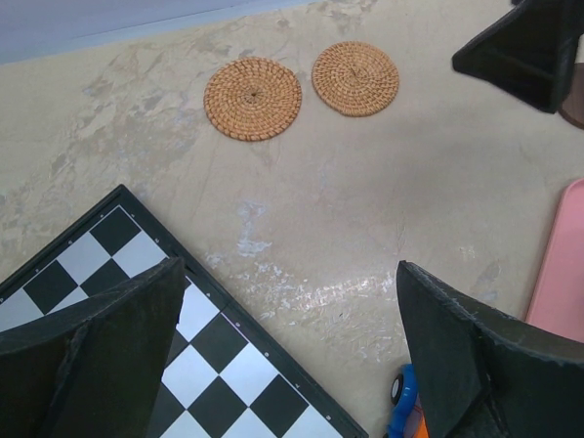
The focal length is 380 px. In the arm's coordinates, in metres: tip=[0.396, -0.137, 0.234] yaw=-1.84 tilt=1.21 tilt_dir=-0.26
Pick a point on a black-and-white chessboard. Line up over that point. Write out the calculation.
Black-and-white chessboard: at (231, 384)
Going straight down, the gripper lands at: (299, 317)
Offset right in the image ≈ -0.054 m
Offset up in the image ≈ -0.054 m
Image right, in the arm's axes = (cos(yaw), sin(yaw)) = (cos(-1.84), sin(-1.84)) = (-0.266, -0.964)
Image up, in the arm's axes = (-sin(yaw), cos(yaw)) = (0.964, -0.266)
Move = offset right · image right + offset up · image up = -0.054 · (-0.266, -0.964) + (-0.054) · (0.964, -0.266) = (-0.038, 0.066) m
New position = tip + move = (0.396, -0.137) + (-0.038, 0.066) = (0.358, -0.071) m
Distance to move = √((-0.038)² + 0.066²) = 0.076 m
Lined up before moving (within 0.02 m)? 0.076 ≥ 0.02, so no
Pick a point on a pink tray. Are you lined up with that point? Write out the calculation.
Pink tray: at (574, 303)
Going straight down, the gripper lands at: (299, 317)
Offset right in the image ≈ 0.263 m
Offset up in the image ≈ 0.013 m
Image right, in the arm's axes = (cos(yaw), sin(yaw)) = (cos(-1.84), sin(-1.84)) = (-0.266, -0.964)
Image up, in the arm's axes = (-sin(yaw), cos(yaw)) = (0.964, -0.266)
Move = offset right · image right + offset up · image up = 0.263 · (-0.266, -0.964) + 0.013 · (0.964, -0.266) = (-0.057, -0.257) m
New position = tip + move = (0.396, -0.137) + (-0.057, -0.257) = (0.339, -0.394) m
Distance to move = √((-0.057)² + (-0.257)²) = 0.263 m
Lined up (within 0.02 m)? 0.263 ≥ 0.02, so no
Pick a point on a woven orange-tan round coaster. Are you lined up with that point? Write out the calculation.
Woven orange-tan round coaster: at (253, 96)
Going straight down, the gripper lands at: (299, 317)
Offset right in the image ≈ -0.053 m
Offset up in the image ≈ 0.234 m
Image right, in the arm's axes = (cos(yaw), sin(yaw)) = (cos(-1.84), sin(-1.84)) = (-0.266, -0.964)
Image up, in the arm's axes = (-sin(yaw), cos(yaw)) = (0.964, -0.266)
Move = offset right · image right + offset up · image up = -0.053 · (-0.266, -0.964) + 0.234 · (0.964, -0.266) = (0.240, -0.011) m
New position = tip + move = (0.396, -0.137) + (0.240, -0.011) = (0.636, -0.148) m
Distance to move = √(0.240² + (-0.011)²) = 0.240 m
Lined up (within 0.02 m)? 0.240 ≥ 0.02, so no
